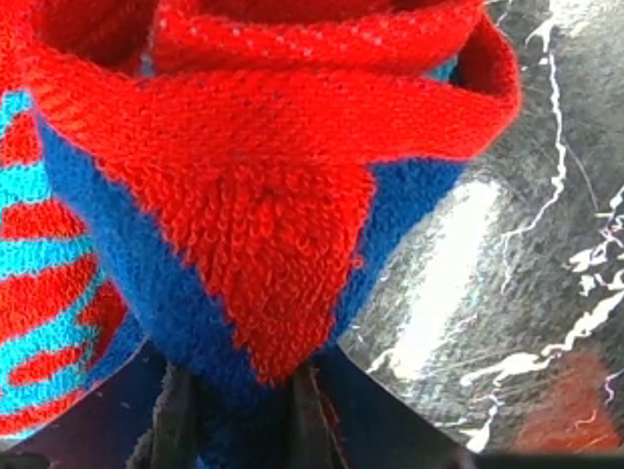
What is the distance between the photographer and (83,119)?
0.088 metres

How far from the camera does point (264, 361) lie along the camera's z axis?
0.107 meters

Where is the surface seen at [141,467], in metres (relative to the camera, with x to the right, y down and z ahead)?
(-0.016, 0.021, 0.072)

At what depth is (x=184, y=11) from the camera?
3.40 inches

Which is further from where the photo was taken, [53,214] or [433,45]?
[53,214]

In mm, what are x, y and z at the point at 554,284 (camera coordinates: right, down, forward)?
(56, 12, 189)

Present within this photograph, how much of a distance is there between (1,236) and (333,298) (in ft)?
0.217

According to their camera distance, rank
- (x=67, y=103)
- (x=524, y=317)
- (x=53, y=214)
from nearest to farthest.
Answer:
(x=67, y=103), (x=53, y=214), (x=524, y=317)

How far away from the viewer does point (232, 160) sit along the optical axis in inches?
3.52

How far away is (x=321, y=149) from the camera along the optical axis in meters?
0.090

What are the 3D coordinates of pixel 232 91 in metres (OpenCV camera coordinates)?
(-0.009, -0.015, 0.085)

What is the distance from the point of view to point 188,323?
10.2 centimetres

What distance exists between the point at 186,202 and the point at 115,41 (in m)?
0.028

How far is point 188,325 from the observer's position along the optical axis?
10.2 cm

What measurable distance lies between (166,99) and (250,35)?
0.011 metres

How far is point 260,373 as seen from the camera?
10.8cm

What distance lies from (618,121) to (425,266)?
51 mm

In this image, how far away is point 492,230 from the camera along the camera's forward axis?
0.174 meters

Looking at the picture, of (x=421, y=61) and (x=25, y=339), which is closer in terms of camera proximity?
(x=421, y=61)

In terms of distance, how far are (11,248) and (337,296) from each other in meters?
0.066

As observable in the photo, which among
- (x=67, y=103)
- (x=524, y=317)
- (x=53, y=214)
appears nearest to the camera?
(x=67, y=103)

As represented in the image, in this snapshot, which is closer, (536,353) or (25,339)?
(25,339)

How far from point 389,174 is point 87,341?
0.082 meters
